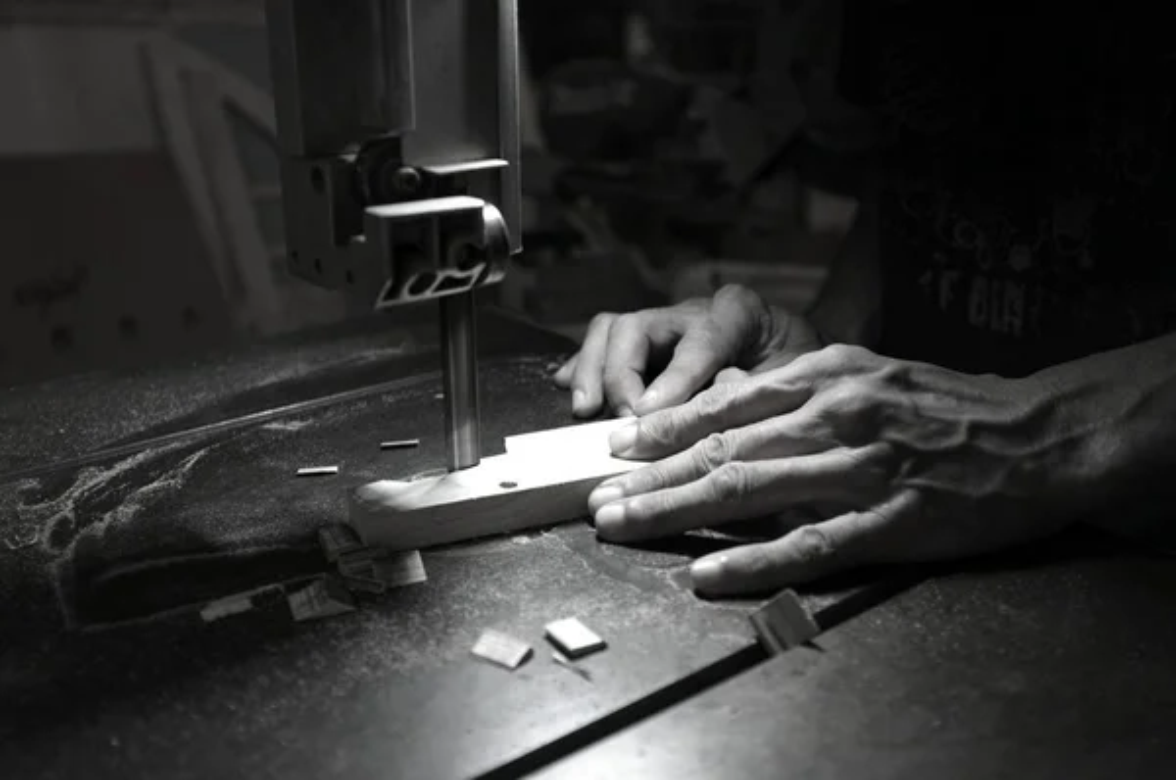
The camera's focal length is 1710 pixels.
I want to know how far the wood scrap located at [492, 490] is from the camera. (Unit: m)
0.586
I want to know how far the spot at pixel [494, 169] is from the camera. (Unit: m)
0.556
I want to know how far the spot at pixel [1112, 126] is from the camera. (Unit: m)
0.739
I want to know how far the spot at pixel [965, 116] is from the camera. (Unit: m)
0.808
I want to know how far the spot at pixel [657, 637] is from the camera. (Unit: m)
0.520
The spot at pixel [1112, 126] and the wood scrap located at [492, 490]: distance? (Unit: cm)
33.6
